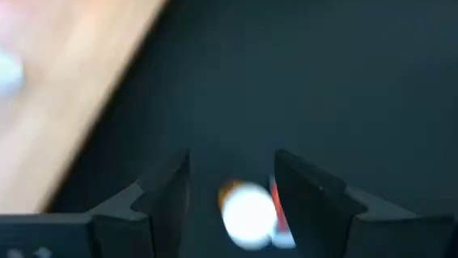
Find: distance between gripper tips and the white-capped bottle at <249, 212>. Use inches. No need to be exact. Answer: 5 in
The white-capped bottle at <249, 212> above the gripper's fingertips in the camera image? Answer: no
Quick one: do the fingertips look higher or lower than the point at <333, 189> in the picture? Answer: higher
